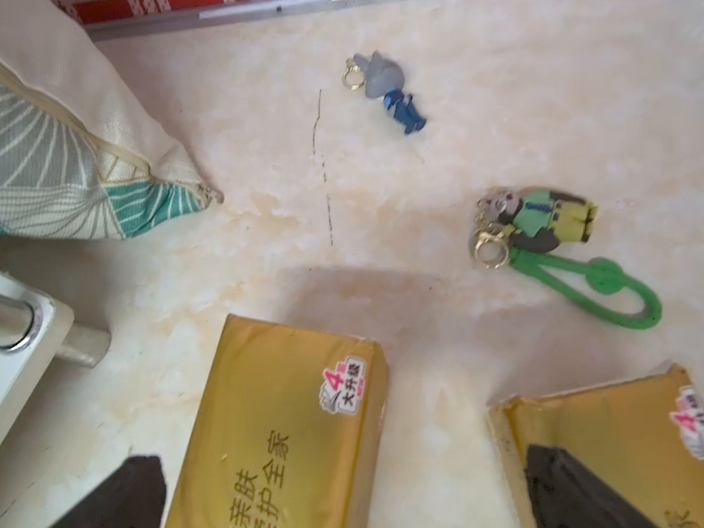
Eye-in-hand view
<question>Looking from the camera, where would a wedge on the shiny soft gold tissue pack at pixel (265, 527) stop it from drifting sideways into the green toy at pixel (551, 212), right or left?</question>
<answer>Right</answer>
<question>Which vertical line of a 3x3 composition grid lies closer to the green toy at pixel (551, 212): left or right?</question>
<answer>Right</answer>
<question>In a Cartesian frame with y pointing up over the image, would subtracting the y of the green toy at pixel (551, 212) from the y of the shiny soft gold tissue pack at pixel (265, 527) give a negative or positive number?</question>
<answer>Negative</answer>
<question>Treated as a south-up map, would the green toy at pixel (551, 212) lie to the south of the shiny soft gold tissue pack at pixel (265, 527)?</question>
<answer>Yes</answer>
